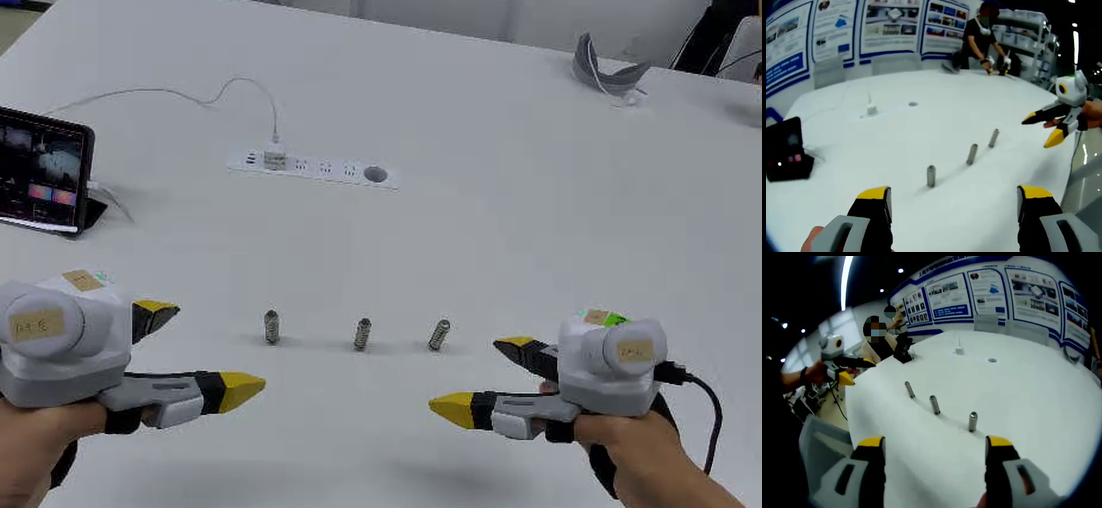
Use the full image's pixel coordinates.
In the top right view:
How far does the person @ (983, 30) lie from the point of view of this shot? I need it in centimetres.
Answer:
115 cm
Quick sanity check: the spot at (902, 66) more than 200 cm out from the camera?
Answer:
nope
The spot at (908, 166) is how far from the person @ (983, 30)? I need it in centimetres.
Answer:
152 cm
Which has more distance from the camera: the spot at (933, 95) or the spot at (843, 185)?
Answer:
the spot at (933, 95)
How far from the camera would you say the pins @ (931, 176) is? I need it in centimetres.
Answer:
23 cm
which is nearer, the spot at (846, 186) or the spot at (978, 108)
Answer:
the spot at (846, 186)
